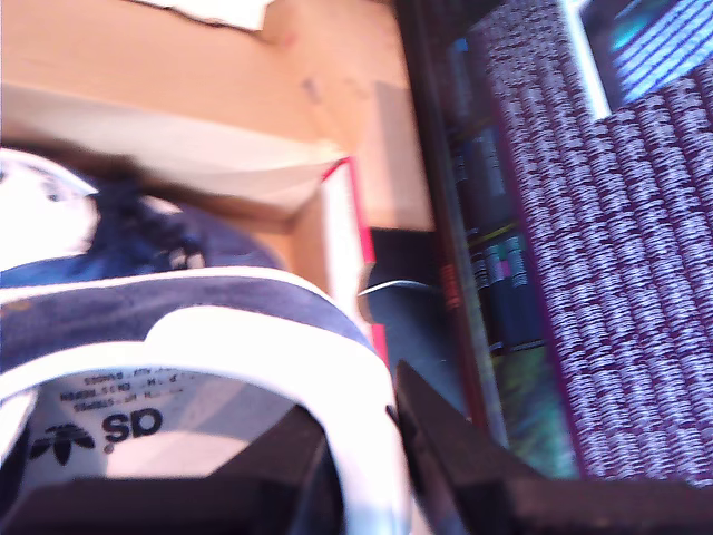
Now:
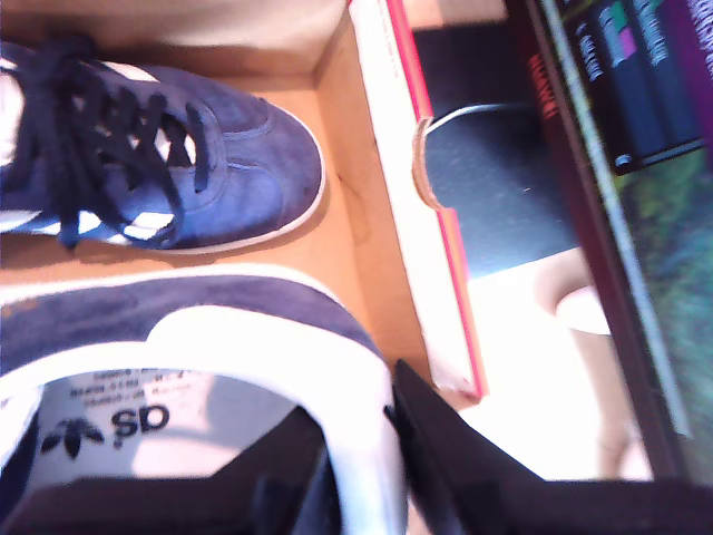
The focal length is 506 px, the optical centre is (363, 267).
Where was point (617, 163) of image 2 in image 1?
[494, 347]
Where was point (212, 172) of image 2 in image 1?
hidden
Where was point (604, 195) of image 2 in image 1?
[484, 369]
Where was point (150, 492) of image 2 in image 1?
on the gripper
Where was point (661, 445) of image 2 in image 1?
out of view
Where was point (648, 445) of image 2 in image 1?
out of view
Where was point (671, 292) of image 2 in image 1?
[524, 448]
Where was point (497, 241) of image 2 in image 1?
hidden
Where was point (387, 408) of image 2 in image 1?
moved
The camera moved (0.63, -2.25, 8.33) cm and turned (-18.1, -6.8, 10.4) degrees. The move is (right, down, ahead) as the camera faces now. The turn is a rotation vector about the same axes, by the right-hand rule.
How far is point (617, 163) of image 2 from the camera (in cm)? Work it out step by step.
In image 1: (494, 347)
Lens distortion: small
Without the rotation = (494, 347) rotated by (18.1, 6.8, -10.4) degrees = (560, 154)
Parallax in x = 560 - 617 = -57 px
Pixels from centre = 560 - 363 = 197 px
Depth = (focal length * move right - pixels from centre * move ahead) / parallax = (506 * 0.63 - 197 * 8.33) / (-57) = (318.78 - 1641.01) / (-57) = -1322.23 / (-57) = 23.2 cm
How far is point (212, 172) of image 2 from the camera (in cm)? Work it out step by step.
In image 1: hidden, so can't triangulate
Depth ~ 24.0 cm
